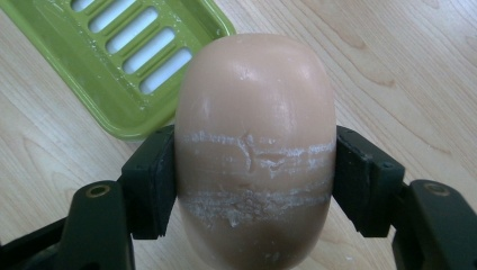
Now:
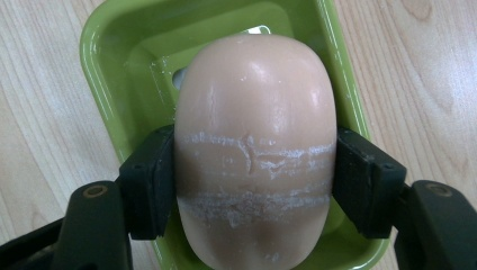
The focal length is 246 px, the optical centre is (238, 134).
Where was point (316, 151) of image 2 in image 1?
moved
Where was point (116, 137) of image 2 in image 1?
[30, 34]
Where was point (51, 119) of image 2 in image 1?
[11, 72]
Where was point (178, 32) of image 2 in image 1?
out of view
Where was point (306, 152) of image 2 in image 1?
moved
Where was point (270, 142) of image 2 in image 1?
moved
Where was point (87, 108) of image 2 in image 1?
[31, 55]
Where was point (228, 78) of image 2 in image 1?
moved
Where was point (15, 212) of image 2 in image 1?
[12, 143]
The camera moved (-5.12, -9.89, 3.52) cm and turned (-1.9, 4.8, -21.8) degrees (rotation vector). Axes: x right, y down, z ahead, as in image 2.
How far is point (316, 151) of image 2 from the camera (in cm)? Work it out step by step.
Same point in image 1: it moved, so can't triangulate
Depth by eye ≈ 7.6 cm
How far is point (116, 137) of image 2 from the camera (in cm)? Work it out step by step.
Same point in image 1: (30, 34)
Lens distortion: small
With the camera's turn undone = (30, 34) rotated by (1.9, -4.8, 21.8) degrees = (48, -64)
Parallax in y = -64 - 137 = -201 px
Pixels from centre = -64 - 134 = -198 px
Depth = (focal length * move down - pixels from centre * move ahead) / parallax = (246 * (-9.89) - (-198) * 3.52) / (-201) = (-2432.94 - (-696.96)) / (-201) = -1735.98 / (-201) = 8.6 cm
